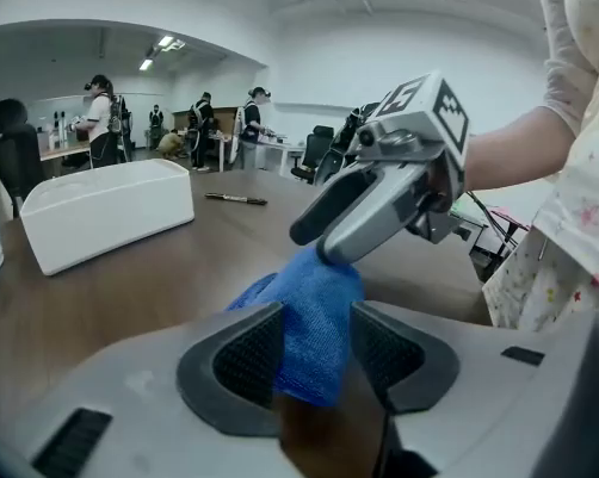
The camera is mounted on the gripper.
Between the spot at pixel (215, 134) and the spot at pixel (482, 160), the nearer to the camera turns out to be the spot at pixel (482, 160).
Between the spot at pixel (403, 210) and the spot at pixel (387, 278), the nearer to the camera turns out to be the spot at pixel (403, 210).
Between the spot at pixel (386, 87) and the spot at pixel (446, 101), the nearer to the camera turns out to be the spot at pixel (446, 101).
